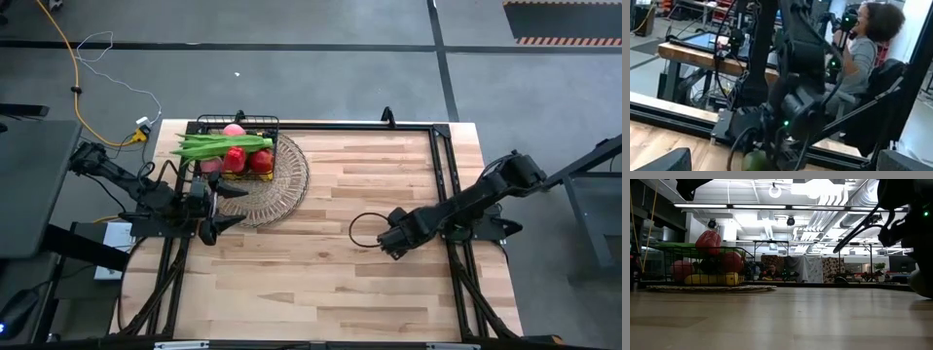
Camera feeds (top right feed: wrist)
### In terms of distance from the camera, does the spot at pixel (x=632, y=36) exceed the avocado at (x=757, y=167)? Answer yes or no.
yes

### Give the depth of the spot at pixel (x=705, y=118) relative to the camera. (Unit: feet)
2.7

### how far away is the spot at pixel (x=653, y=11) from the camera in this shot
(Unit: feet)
17.1

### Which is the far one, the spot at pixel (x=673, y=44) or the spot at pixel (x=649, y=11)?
spot at pixel (x=649, y=11)

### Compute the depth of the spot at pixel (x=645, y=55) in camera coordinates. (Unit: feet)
14.5

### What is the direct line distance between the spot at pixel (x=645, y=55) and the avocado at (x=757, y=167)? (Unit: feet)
14.2

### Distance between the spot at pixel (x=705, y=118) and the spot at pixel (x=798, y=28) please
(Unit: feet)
1.4

